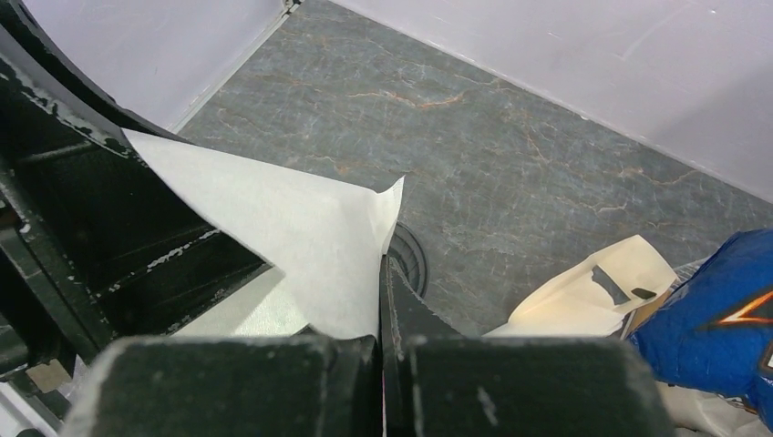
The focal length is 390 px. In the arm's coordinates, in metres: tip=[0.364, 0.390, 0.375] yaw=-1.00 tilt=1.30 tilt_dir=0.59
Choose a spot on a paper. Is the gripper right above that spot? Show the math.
Paper: pixel (570, 309)
Going straight down, the gripper lands at: (379, 265)
Gap right in the picture ≈ 0.187 m
Gap up in the picture ≈ 0.037 m, after correcting for the viewing angle (in raw pixels, the point is below the landing spot)
Picture right, in the arm's axes = (cos(yaw), sin(yaw)) = (cos(-1.00), sin(-1.00)) = (0.540, -0.841)
Picture up, in the arm's axes = (-sin(yaw), cos(yaw)) = (0.841, 0.540)
Move = gap right · picture right + gap up · picture up = 0.187 · (0.540, -0.841) + 0.037 · (0.841, 0.540) = (0.132, -0.137) m
Target = tip + move = (0.364, 0.390) + (0.132, -0.137) = (0.496, 0.253) m
Length of the move = √(0.132² + (-0.137)²) = 0.190 m
Lined up (within 0.02 m)? 0.190 ≥ 0.02, so no
